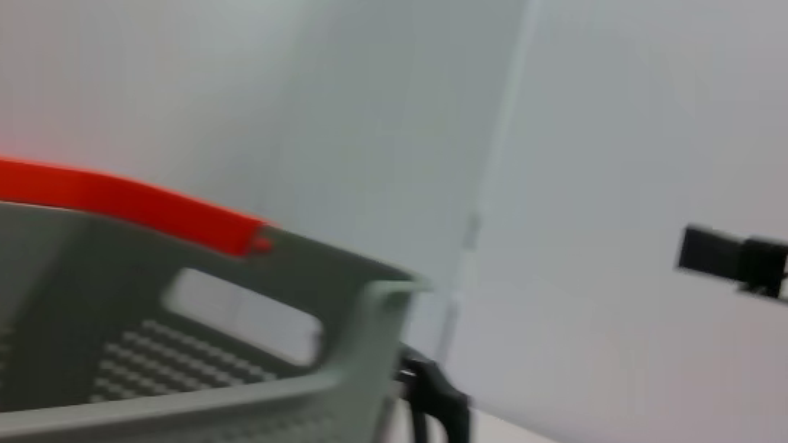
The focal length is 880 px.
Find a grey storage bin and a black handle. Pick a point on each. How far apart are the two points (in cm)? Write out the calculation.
Grey storage bin: at (32, 346), depth ≈ 51.0 cm
Black handle: at (433, 397), depth ≈ 55.5 cm
Gap across the image ≈ 23.9 cm
Depth gap = 55.5 − 51.0 = 4.5 cm
Distance = √(gap across the image² + depth gap²) = √(23.9² + 4.5²) = 24.3 cm
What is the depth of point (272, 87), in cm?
66.9
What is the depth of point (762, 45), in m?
0.860
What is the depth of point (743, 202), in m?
0.852
